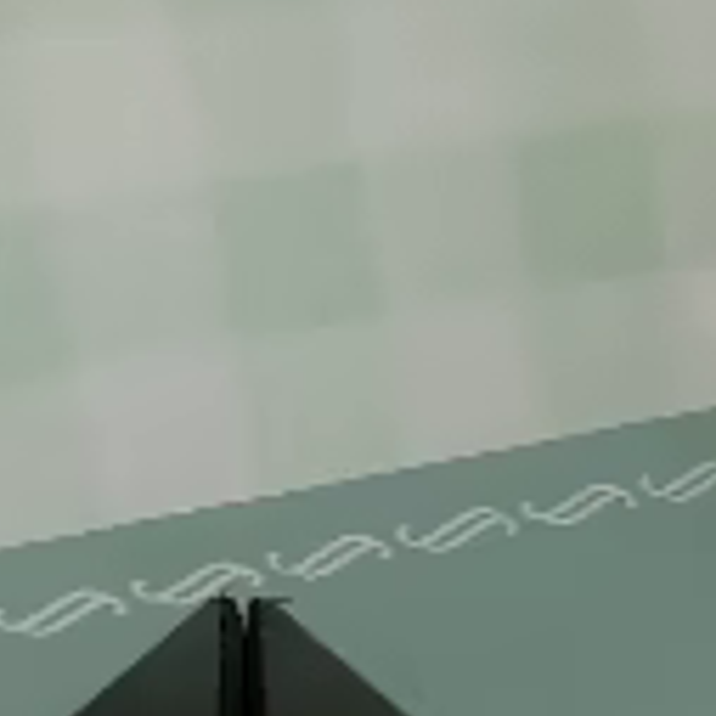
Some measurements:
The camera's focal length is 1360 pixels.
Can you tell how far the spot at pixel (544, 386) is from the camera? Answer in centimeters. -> 36.1
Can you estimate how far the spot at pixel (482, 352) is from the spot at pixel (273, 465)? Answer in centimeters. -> 6.2
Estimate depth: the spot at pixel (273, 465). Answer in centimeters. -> 33.9
